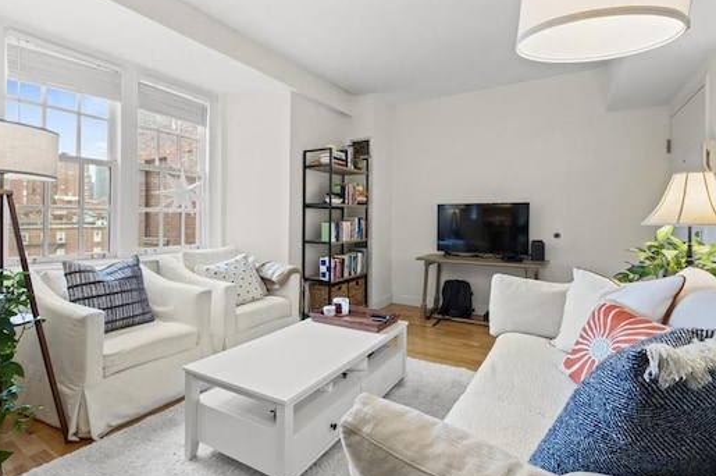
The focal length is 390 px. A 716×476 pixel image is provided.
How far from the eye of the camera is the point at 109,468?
1605mm

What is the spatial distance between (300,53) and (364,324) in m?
2.45

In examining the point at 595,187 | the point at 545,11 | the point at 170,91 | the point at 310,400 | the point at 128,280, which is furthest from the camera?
the point at 595,187

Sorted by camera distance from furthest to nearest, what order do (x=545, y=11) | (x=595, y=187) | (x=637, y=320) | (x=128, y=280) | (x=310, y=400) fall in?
(x=595, y=187) → (x=128, y=280) → (x=310, y=400) → (x=637, y=320) → (x=545, y=11)

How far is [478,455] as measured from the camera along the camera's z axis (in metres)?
0.63

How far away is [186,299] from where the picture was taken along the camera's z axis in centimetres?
243

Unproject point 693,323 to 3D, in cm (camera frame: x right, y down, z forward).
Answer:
(111, 28, 135)

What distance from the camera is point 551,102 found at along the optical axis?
13.5ft

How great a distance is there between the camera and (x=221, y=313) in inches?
102

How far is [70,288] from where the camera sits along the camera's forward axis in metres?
2.14

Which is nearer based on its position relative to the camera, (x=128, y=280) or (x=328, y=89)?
(x=128, y=280)

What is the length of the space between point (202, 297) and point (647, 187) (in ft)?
13.3

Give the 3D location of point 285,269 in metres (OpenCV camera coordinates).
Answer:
(-0.64, 0.27, 3.36)

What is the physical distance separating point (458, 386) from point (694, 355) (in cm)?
210

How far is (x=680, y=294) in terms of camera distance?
164cm

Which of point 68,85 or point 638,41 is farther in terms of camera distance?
point 68,85

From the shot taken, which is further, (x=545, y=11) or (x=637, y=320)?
(x=637, y=320)

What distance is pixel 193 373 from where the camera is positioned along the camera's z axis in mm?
1617

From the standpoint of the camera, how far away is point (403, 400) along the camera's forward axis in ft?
7.52

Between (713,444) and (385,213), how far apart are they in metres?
4.27

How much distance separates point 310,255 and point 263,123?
4.64 ft

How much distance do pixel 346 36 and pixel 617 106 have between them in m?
2.66

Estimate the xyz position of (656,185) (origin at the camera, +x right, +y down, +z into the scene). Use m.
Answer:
(2.80, -0.49, 3.78)
